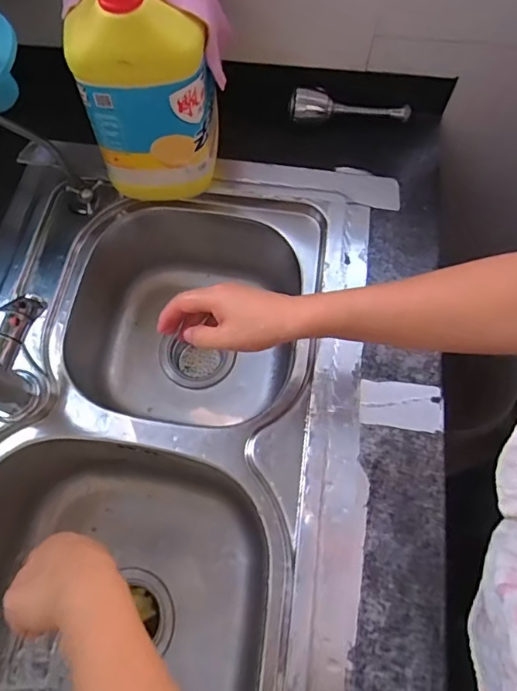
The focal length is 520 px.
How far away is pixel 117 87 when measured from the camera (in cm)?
45.6

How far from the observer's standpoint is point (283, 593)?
51.1 cm

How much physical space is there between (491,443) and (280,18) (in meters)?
0.769

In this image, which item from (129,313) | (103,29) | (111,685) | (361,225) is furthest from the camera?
(129,313)

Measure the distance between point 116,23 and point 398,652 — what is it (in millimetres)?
576

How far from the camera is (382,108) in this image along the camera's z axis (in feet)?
2.211

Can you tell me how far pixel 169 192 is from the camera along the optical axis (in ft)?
1.986

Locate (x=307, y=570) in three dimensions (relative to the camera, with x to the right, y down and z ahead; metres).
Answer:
(0.042, 0.197, 0.502)

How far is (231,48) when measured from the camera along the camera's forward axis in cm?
62.9

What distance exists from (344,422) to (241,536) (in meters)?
0.226

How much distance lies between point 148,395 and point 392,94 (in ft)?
1.693

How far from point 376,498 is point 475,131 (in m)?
0.519

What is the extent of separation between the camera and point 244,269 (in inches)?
30.42

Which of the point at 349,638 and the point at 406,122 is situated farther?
the point at 406,122

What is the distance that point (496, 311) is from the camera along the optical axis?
40.4 centimetres

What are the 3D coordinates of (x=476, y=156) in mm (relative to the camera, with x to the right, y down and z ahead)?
(319, -282, 763)

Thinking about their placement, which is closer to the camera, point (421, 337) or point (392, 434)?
point (421, 337)

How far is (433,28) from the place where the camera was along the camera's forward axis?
1.882ft

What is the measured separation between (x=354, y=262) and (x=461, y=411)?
0.482m

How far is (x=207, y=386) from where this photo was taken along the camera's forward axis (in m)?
0.743

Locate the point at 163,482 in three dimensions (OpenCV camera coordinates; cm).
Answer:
(-12.3, 16.9, 68.7)

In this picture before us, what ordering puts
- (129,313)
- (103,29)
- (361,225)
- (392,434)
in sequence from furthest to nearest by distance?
(129,313) > (361,225) > (392,434) > (103,29)

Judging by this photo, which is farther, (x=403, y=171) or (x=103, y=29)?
(x=403, y=171)
